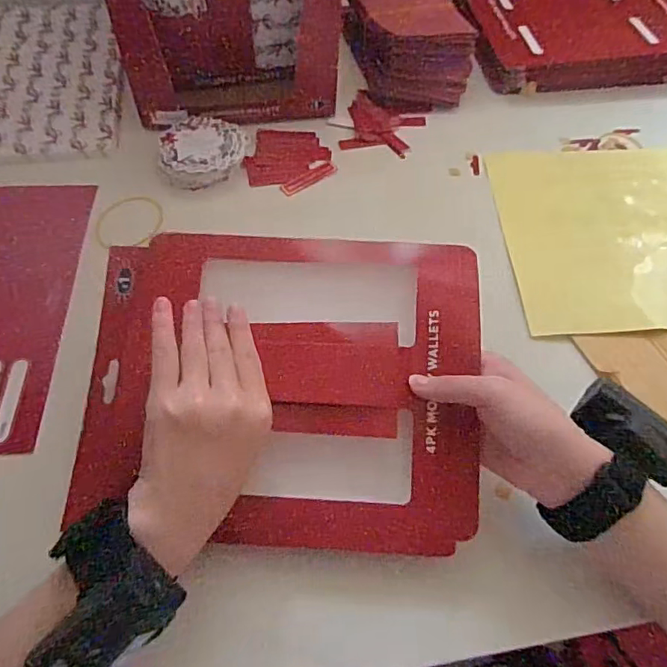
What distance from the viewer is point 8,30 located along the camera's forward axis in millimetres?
612

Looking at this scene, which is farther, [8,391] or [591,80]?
[591,80]

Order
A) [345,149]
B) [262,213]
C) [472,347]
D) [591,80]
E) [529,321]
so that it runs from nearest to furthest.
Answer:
[472,347]
[529,321]
[262,213]
[345,149]
[591,80]

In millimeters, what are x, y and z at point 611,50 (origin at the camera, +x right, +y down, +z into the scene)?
(314, -320, 601)

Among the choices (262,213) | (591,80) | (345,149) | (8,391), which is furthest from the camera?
(591,80)

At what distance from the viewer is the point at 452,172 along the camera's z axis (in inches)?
21.01

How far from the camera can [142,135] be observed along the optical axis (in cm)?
53.2

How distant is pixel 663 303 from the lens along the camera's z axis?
0.452m

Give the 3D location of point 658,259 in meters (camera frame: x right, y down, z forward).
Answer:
(0.293, -0.067, 0.480)

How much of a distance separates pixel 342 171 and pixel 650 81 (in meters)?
0.393

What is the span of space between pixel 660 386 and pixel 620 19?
46.8 cm

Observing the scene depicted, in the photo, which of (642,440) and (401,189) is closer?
(642,440)

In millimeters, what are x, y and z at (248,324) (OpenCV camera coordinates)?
(-55, -6, 347)

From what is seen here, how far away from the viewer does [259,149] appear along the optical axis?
0.535 m

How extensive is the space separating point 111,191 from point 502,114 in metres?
0.415

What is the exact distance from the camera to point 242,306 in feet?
1.154

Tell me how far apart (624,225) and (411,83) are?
0.841 ft

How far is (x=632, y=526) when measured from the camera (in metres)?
0.333

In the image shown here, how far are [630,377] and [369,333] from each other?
0.214m

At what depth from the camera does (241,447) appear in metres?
0.306

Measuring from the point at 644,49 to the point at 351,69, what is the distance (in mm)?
333

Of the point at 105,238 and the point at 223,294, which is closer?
the point at 223,294

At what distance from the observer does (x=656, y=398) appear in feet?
1.330
